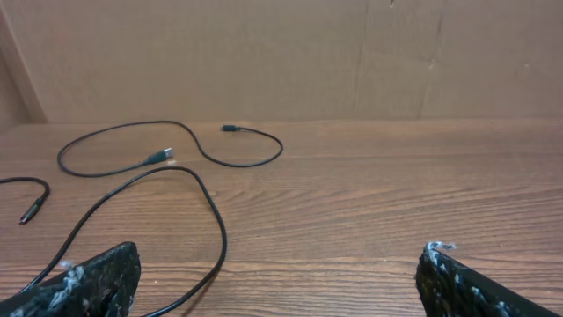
How far is point <93, 254> from where the picture was taken (centimeters)? -> 30.6
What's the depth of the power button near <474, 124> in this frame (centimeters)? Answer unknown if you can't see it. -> unknown
